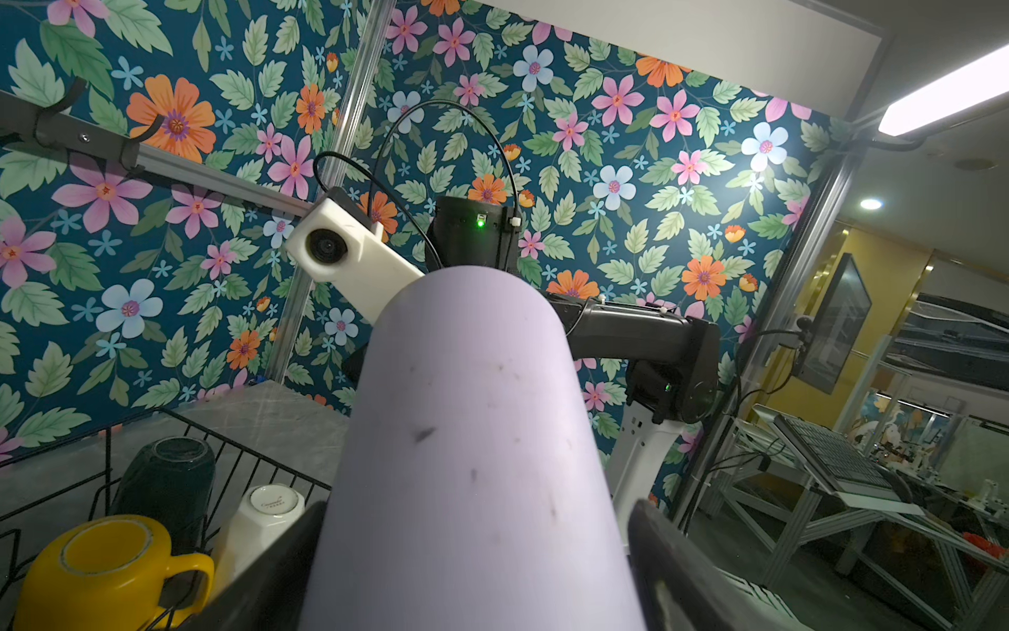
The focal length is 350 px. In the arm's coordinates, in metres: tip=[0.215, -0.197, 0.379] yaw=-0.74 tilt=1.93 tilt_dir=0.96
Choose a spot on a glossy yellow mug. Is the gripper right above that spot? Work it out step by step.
Glossy yellow mug: at (100, 572)
Spot straight below the gripper: (488, 517)
Offset right in the image ≈ -0.231 m
Offset up in the image ≈ 0.158 m (measured parallel to the ground, though from here the point appears below the landing spot)
Image right, in the arm's axes = (cos(yaw), sin(yaw)) = (cos(-0.74), sin(-0.74)) = (0.738, -0.674)
Image up, in the arm's axes = (-sin(yaw), cos(yaw)) = (0.674, 0.738)
Move = offset right · image right + offset up · image up = -0.231 · (0.738, -0.674) + 0.158 · (0.674, 0.738) = (-0.064, 0.272) m
Goal = tip + move = (0.215, -0.197) + (-0.064, 0.272) = (0.151, 0.075) m
Distance to move = √((-0.064)² + 0.272²) = 0.279 m
Lined up (within 0.02 m)? 0.279 ≥ 0.02, so no
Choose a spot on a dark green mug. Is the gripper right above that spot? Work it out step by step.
Dark green mug: at (166, 485)
Spot straight below the gripper: (488, 517)
Offset right in the image ≈ -0.261 m
Offset up in the image ≈ 0.245 m
Image right, in the arm's axes = (cos(yaw), sin(yaw)) = (cos(-0.74), sin(-0.74)) = (0.738, -0.674)
Image up, in the arm's axes = (-sin(yaw), cos(yaw)) = (0.674, 0.738)
Move = offset right · image right + offset up · image up = -0.261 · (0.738, -0.674) + 0.245 · (0.674, 0.738) = (-0.027, 0.357) m
Goal = tip + move = (0.215, -0.197) + (-0.027, 0.357) = (0.188, 0.160) m
Distance to move = √((-0.027)² + 0.357²) = 0.358 m
Lined up (within 0.02 m)? 0.358 ≥ 0.02, so no
